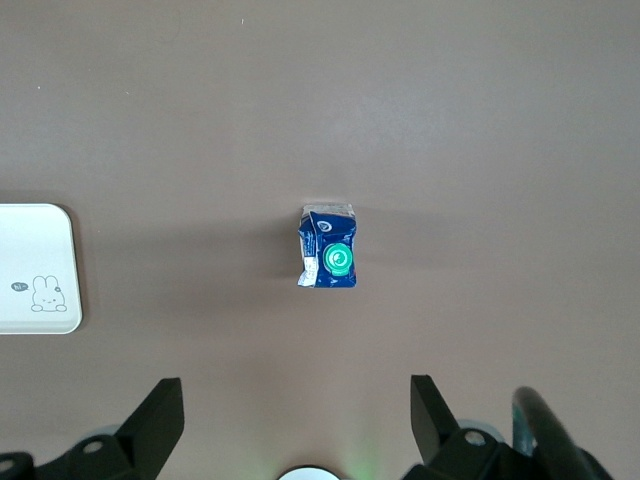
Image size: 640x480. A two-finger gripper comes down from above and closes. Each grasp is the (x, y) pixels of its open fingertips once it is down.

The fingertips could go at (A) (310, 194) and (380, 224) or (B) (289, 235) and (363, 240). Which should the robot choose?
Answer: B

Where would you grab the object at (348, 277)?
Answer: [[294, 248], [361, 249]]

